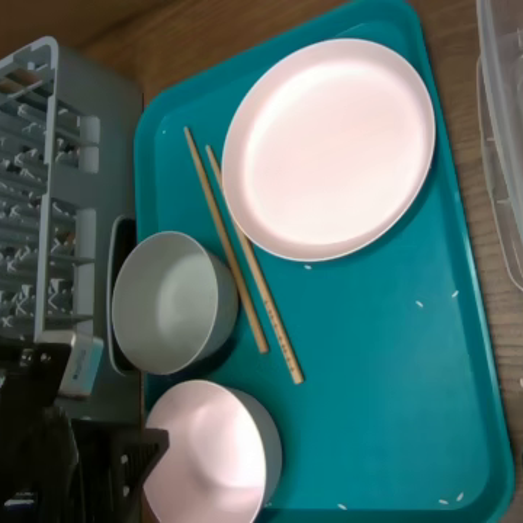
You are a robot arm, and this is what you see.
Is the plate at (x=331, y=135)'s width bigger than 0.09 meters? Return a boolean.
true
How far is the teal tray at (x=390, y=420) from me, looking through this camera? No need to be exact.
34 centimeters
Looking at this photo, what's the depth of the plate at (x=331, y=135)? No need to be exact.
40 centimeters
